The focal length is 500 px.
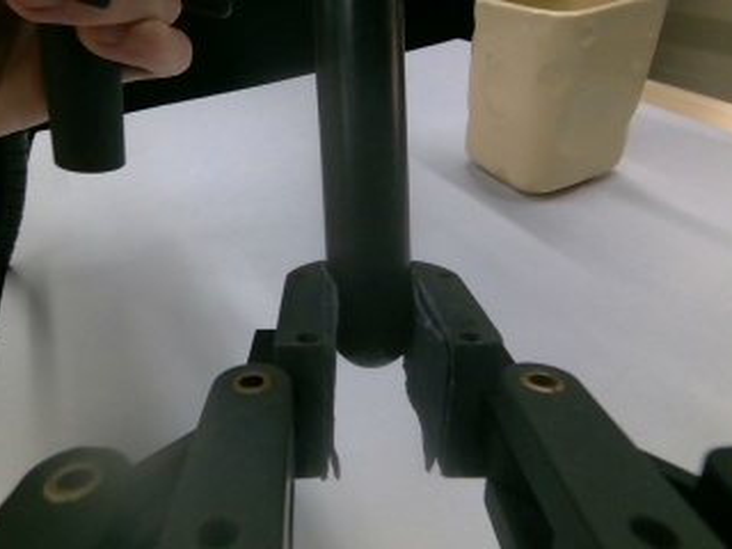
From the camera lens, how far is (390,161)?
8.8cm

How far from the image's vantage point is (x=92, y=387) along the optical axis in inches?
8.75

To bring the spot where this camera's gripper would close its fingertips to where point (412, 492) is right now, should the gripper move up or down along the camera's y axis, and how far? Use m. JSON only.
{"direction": "down", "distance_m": 0.071}

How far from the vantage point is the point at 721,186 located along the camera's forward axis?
32.1 cm

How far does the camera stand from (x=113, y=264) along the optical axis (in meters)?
0.297

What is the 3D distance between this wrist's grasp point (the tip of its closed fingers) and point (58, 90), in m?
0.129

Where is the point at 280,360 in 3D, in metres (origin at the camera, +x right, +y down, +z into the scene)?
(-0.013, 0.013, 0.075)

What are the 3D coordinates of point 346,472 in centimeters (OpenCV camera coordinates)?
(-0.8, 7.4, 18.5)

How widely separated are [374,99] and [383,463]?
14.2 cm

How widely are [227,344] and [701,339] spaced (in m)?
0.213

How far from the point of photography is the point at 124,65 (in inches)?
6.34

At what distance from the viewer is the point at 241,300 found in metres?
0.263

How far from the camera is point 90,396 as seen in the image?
21.8 cm

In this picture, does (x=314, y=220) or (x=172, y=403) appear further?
(x=314, y=220)

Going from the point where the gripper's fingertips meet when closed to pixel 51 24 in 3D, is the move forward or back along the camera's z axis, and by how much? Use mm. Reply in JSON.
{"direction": "forward", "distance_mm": 37}

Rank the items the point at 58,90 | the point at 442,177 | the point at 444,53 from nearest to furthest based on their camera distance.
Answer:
the point at 58,90, the point at 442,177, the point at 444,53

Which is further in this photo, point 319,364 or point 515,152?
point 515,152

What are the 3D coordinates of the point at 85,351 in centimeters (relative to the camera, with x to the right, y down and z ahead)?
(-14.2, 3.9, 24.1)

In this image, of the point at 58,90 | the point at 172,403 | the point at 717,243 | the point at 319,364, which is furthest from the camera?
the point at 717,243

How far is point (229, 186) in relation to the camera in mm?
364

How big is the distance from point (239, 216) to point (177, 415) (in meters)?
0.158

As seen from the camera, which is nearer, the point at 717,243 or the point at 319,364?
the point at 319,364

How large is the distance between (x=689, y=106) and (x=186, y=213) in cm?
44.6

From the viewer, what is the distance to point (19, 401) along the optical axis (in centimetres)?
21.9

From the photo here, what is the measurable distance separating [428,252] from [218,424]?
0.234 metres

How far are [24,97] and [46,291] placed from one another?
14.7 cm

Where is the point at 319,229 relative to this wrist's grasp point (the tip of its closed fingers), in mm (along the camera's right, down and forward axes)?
(-30, -34, 198)
